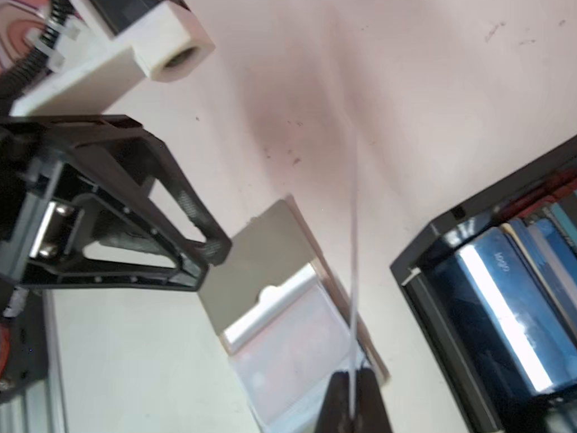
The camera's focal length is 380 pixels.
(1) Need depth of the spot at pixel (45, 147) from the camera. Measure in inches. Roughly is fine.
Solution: 7 inches
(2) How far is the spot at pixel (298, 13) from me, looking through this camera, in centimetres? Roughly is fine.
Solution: 38 centimetres
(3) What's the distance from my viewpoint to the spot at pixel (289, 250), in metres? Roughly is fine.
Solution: 0.32 metres
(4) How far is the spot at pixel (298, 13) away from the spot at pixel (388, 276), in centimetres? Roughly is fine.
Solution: 27 centimetres
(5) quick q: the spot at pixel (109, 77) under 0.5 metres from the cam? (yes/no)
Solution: yes
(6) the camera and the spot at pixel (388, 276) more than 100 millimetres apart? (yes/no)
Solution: yes
